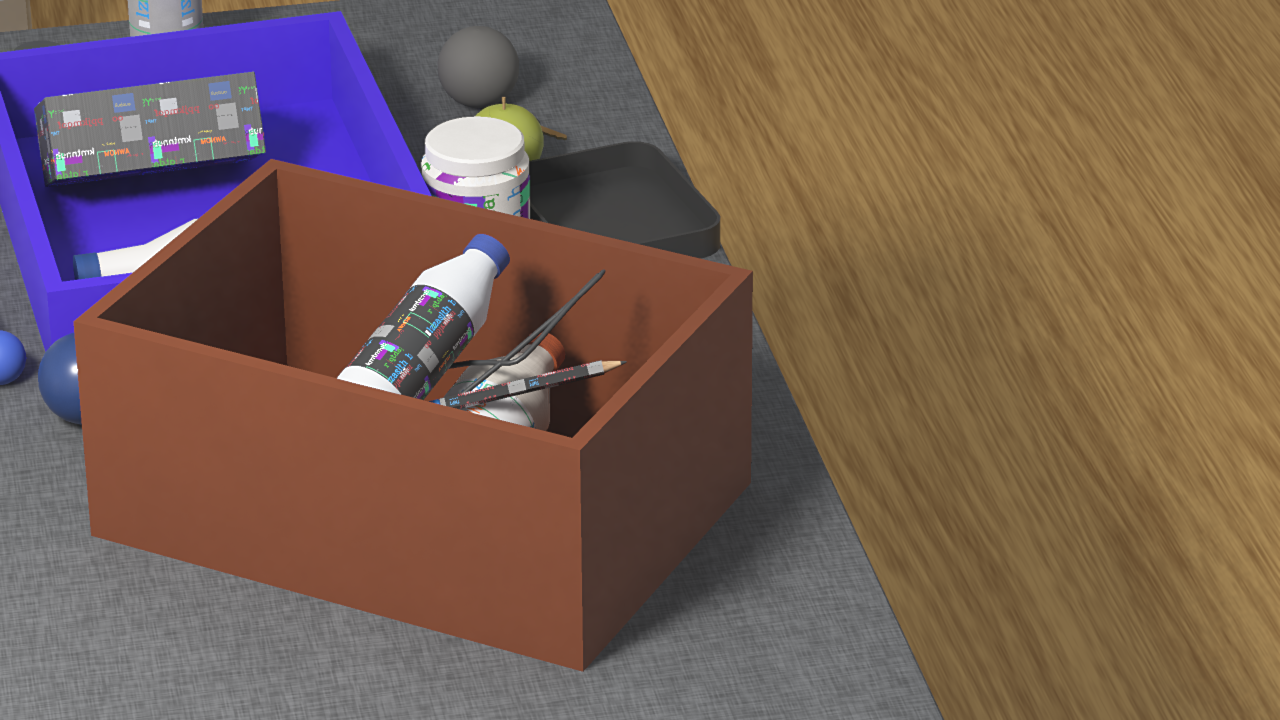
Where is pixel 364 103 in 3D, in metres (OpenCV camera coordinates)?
(-0.216, -0.202, 3.400)

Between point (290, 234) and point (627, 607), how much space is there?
41.8cm

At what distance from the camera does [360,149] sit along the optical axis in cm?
344.8

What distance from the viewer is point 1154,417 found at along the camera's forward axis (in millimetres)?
4609

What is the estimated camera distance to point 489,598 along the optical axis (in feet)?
9.320

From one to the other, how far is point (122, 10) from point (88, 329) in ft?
8.678

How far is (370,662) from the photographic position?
111.98 inches

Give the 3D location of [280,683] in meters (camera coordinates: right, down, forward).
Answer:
(-0.235, 0.211, 2.824)

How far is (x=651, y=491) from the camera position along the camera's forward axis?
287.1cm

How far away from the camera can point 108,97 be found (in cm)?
333.4

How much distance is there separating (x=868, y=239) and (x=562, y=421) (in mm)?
1918

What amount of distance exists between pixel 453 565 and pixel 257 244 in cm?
35.6

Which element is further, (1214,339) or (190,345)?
(1214,339)

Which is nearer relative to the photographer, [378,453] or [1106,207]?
[378,453]

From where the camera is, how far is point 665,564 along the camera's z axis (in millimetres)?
2923

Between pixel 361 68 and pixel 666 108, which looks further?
pixel 666 108

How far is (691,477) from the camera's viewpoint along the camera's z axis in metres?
2.931
